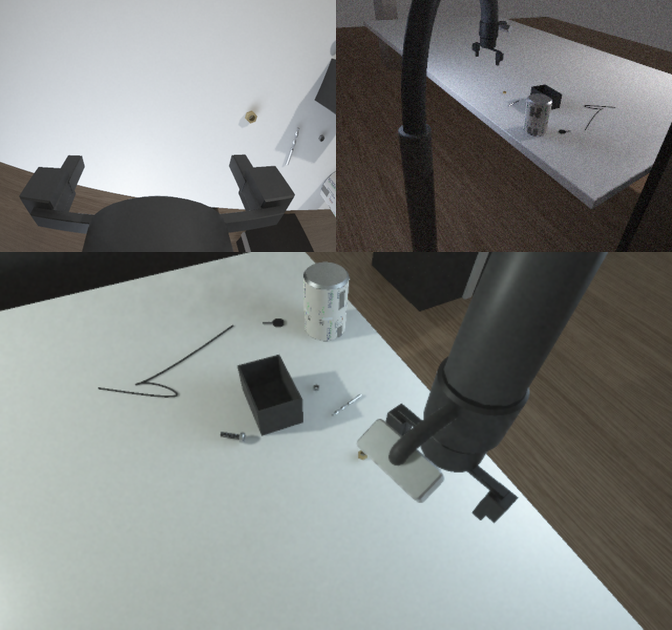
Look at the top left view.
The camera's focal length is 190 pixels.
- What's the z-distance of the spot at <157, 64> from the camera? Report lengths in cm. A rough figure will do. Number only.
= 20
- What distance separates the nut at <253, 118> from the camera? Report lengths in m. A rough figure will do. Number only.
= 0.22
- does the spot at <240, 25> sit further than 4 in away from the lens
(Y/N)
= Y.
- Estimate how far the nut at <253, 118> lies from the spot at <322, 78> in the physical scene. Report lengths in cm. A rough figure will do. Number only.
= 12
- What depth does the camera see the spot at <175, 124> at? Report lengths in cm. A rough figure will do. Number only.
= 23
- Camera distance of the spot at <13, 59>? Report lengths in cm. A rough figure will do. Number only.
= 18
